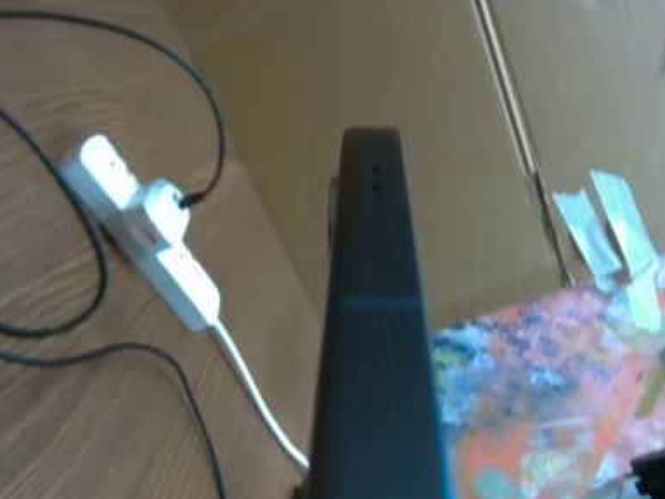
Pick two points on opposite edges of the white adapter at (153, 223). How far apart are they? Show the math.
Actual size ~ 19.8 cm
Endpoints: (85, 142), (219, 301)
Size in pixels = sqrt((219 - 85)**2 + (301 - 142)**2) = 208 px
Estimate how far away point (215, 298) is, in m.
0.594
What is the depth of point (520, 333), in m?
1.053
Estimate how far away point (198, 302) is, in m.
0.557
